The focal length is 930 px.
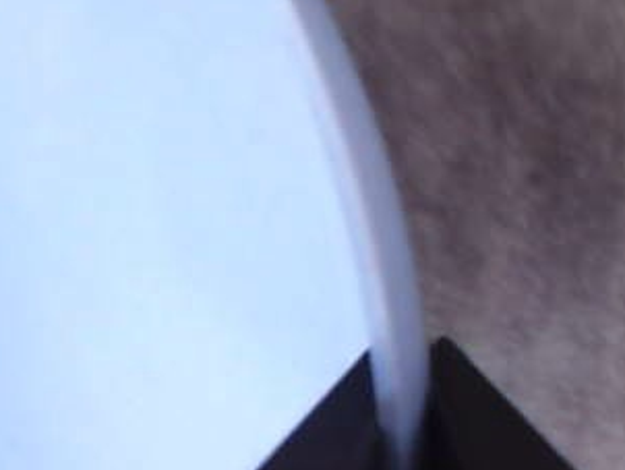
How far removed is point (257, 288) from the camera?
14.7 centimetres

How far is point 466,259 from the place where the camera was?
0.605 ft

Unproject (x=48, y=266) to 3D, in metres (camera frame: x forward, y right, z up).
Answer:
(0.194, -0.052, -0.006)

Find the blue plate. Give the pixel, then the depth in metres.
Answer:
(61,145), 0.181 metres

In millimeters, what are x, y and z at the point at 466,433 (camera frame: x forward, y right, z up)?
(96, 16, -20)

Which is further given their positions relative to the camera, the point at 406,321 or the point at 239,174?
the point at 239,174

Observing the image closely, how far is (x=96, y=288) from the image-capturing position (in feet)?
0.604

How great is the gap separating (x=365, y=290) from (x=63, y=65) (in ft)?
0.323

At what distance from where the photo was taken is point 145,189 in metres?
0.164

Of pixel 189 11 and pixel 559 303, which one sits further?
pixel 559 303

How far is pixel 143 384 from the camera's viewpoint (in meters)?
0.178

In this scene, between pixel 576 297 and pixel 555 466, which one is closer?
pixel 555 466

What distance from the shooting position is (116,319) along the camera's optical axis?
0.593 feet

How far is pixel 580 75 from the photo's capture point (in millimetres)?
166

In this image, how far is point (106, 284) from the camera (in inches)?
7.11

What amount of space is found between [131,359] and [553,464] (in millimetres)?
105

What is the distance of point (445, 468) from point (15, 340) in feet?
0.444

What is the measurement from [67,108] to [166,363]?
5.0 centimetres
